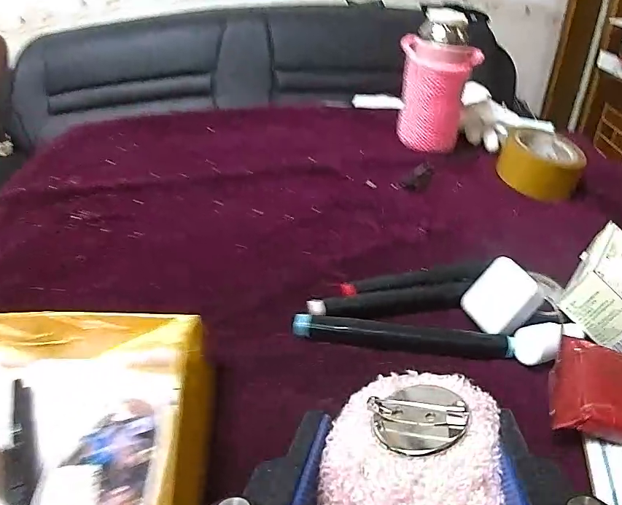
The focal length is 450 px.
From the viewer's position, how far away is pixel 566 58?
4.691ft

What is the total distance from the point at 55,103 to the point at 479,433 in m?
1.691

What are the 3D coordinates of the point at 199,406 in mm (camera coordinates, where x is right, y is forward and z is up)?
(-63, 227, -81)

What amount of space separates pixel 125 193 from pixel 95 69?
3.886ft

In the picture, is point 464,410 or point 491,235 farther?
point 491,235

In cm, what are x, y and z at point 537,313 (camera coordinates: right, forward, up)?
(16.1, 28.7, -4.2)

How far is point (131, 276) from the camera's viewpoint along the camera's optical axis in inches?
13.69

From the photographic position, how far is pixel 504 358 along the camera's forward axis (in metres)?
0.277

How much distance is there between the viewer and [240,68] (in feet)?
4.592

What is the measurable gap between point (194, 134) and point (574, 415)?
1.872 feet

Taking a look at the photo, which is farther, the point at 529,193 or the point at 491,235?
the point at 529,193

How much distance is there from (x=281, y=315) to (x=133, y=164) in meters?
0.335

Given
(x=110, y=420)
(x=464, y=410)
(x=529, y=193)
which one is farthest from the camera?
(x=529, y=193)

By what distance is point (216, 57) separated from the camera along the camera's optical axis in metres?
1.381

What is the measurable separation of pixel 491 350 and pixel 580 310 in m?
0.079

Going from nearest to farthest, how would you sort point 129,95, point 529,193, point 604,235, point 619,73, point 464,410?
point 464,410 < point 604,235 < point 529,193 < point 619,73 < point 129,95

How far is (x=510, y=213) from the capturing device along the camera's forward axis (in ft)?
1.458

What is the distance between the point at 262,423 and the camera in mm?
239

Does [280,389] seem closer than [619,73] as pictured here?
Yes

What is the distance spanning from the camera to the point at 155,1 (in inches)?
57.38

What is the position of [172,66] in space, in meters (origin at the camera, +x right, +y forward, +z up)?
(-0.491, 1.372, 0.626)

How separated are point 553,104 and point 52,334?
1839 millimetres

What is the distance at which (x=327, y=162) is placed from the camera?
522 millimetres
